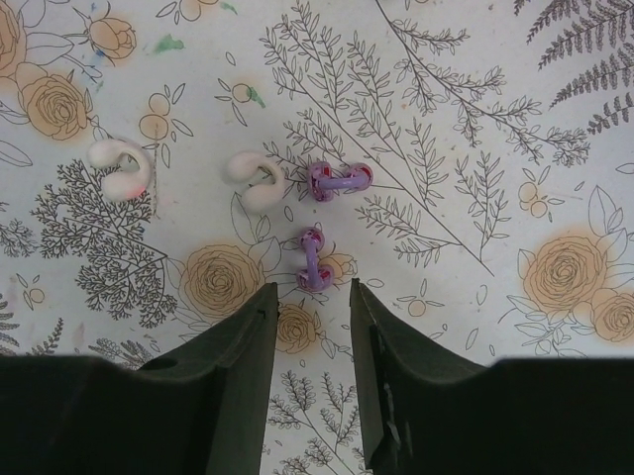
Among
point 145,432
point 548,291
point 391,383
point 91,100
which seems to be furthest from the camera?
point 548,291

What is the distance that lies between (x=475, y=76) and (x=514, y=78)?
1.8 cm

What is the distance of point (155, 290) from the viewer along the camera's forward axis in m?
0.19

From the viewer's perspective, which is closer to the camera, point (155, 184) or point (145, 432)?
point (145, 432)

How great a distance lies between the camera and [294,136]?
17.5 cm

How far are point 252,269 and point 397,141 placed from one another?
91 millimetres

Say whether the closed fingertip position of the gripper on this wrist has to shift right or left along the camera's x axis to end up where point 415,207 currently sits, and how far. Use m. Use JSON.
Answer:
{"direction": "right", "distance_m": 0.048}

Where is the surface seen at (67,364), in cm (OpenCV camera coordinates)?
(-2.2, 1.1, 3.4)

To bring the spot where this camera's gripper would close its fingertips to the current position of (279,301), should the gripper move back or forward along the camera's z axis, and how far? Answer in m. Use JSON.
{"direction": "forward", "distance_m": 0.044}

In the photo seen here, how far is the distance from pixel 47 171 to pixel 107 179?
0.04 meters

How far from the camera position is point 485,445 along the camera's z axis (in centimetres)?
3.7

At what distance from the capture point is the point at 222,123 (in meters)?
0.17

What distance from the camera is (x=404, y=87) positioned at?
0.562 feet

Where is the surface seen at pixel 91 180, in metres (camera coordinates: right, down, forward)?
(-0.103, -0.028, 0.176)

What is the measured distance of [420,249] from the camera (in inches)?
7.46

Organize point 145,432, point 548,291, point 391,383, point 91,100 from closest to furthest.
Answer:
point 145,432
point 391,383
point 91,100
point 548,291

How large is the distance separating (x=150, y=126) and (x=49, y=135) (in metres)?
0.04

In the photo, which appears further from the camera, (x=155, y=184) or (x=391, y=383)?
(x=155, y=184)

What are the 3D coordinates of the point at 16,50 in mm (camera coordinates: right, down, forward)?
(-127, -80, 162)

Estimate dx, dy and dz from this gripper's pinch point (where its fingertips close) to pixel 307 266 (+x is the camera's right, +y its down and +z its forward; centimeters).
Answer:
(-0.3, -0.8, 3.0)

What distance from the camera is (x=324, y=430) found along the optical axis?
0.21m

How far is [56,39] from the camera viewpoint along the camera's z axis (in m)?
0.16

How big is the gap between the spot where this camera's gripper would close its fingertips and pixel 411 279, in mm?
65

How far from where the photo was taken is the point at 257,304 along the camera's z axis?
118mm

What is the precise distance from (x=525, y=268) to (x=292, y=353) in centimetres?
12.5

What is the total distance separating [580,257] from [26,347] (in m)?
0.28
